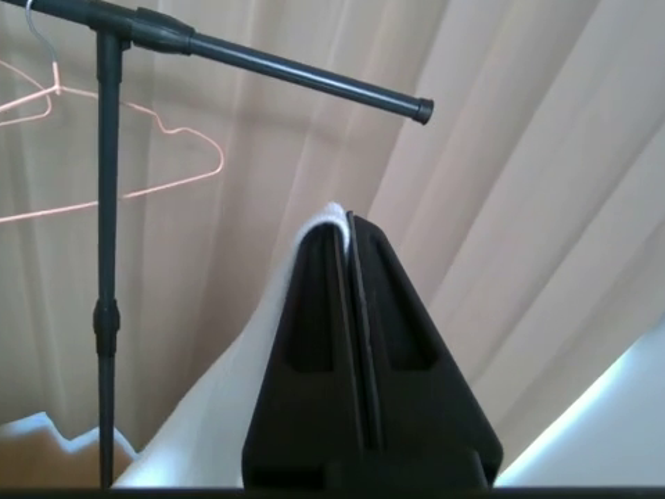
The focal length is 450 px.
[INFO] range to the point at (457, 196): 769 mm
[INFO] distant one of the point at (180, 182), the point at (516, 327): the point at (516, 327)
[INFO] estimated 3D distance, the point at (396, 215) to the point at (180, 182): 375 mm
[INFO] the point at (256, 193) depth estimate: 795 mm
[INFO] the point at (196, 190) distance from lens: 812 mm
[INFO] range to the point at (51, 126): 720 mm
[INFO] camera depth of the point at (396, 215): 796 mm
